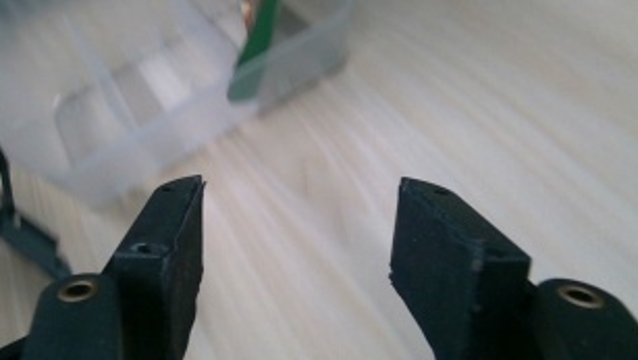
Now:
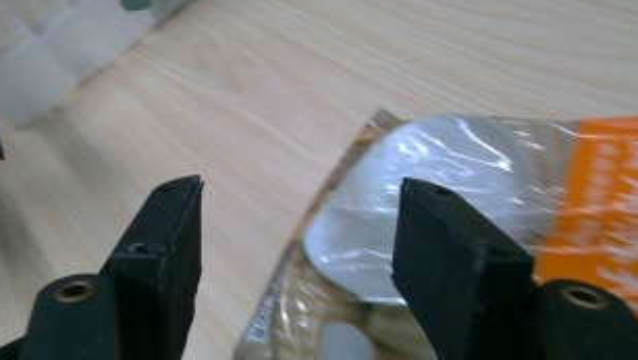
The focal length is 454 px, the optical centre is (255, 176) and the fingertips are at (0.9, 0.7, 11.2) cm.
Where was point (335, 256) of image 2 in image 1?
out of view
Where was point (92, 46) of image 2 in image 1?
[186, 135]
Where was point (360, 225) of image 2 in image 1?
out of view
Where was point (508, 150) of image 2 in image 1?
out of view
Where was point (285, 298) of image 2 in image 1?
out of view
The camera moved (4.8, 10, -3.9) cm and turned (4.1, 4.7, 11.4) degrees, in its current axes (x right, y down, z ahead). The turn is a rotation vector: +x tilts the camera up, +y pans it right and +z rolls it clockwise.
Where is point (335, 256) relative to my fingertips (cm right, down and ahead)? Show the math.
Match in image 1: out of view, so can't triangulate
Depth ≈ 17.2 cm
Right of the camera = (x - centre x) · depth / focal length = (335 - 255) · 17.2 / 454 = 3.0 cm
Down from the camera = (y - centre y) · depth / focal length = (256 - 176) · 17.2 / 454 = 3.0 cm
From the fingertips = (right, down, depth) - fingertips = (3.0, 3.0, 17.2) - (0.9, 0.7, 11.2) = (2.1, 2.3, 6.0) cm
Between the fingers? no
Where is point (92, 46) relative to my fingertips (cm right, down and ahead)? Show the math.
Match in image 1: (186, 135)
Lens distortion: small
Without the rotation = (186, 135) rotated by (-4.1, -4.7, -11.4) degrees = (144, 185)
Shift in y = 185 - 46 = 139 px
Pixels from centre = 185 - 176 = 9 px
Depth = (focal length · move down - pixels from centre · move ahead) / shift = (454 · 10 - 9 · (-3.9)) / 139 = (4540 - (-35.1)) / 139 = 4575.1 / 139 = 32.9 cm
Right of the camera = (x - centre x) · depth / focal length = (92 - 255) · 32.9 / 454 = -11.8 cm
Down from the camera = (y - centre y) · depth / focal length = (46 - 176) · 32.9 / 454 = -9.4 cm
From the fingertips = (right, down, depth) - fingertips = (-11.8, -9.4, 32.9) - (0.9, 0.7, 11.2) = (-12.7, -10.1, 21.7) cm
Between the fingers? no
